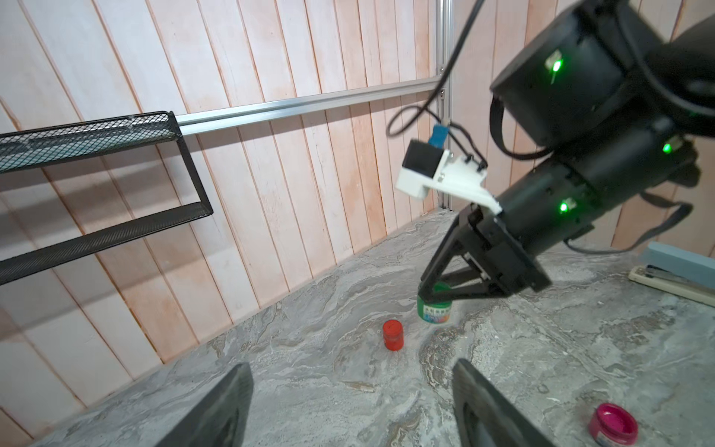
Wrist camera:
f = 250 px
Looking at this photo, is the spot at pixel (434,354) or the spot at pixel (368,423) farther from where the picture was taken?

The spot at pixel (434,354)

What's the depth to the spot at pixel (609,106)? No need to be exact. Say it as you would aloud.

Fourteen centimetres

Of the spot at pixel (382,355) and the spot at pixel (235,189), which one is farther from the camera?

The spot at pixel (235,189)

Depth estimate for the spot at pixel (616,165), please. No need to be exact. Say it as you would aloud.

Fifteen centimetres

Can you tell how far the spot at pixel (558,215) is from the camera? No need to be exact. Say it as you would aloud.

Seventeen centimetres

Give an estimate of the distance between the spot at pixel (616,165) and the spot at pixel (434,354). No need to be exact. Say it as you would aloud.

Thirty-three centimetres

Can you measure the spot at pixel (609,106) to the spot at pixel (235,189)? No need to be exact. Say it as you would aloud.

Fifty-one centimetres

